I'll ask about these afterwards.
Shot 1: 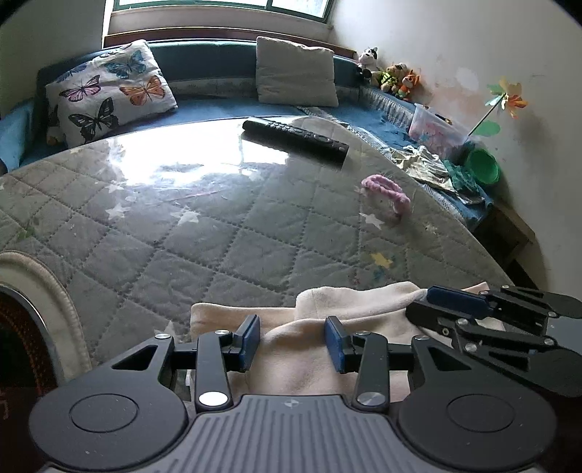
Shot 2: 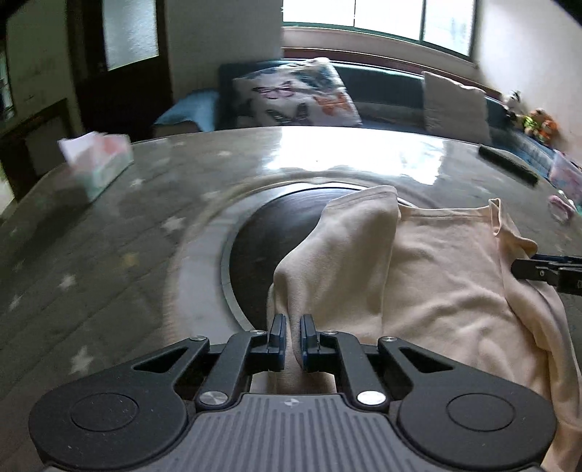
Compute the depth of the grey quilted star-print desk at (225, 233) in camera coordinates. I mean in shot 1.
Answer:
Approximately 23.1 centimetres.
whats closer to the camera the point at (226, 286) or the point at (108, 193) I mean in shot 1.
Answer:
the point at (226, 286)
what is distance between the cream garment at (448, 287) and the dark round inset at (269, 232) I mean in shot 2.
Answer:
Straight line: 17.3 centimetres.
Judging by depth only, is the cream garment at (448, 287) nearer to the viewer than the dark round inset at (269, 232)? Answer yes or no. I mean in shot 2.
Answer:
Yes.
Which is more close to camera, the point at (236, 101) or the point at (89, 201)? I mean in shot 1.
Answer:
The point at (89, 201) is closest.
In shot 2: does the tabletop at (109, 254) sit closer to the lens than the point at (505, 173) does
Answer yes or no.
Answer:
Yes.
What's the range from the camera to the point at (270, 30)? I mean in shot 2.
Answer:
I'd say 131.5 centimetres.
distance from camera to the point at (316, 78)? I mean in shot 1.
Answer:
Estimated at 153.5 centimetres.
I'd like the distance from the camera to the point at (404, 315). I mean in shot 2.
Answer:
Around 18.1 centimetres.
